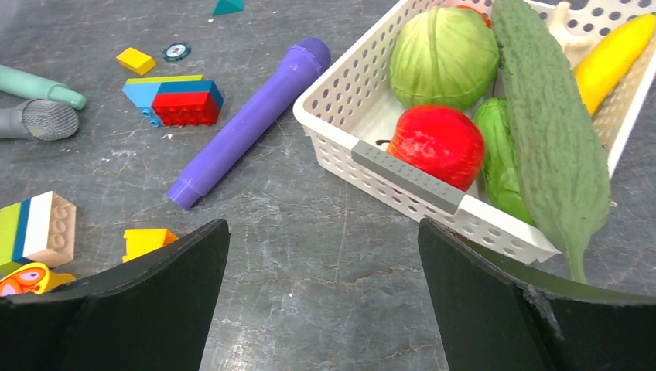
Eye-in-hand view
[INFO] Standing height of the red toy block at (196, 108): 3.2 centimeters
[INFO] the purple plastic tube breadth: 3.3 centimeters
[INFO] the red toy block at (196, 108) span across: 3.6 centimeters
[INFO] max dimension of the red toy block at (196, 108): 6.8 centimeters
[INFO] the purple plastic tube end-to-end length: 22.7 centimeters
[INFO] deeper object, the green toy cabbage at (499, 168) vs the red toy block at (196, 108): the red toy block
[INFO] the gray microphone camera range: 36.9 centimeters
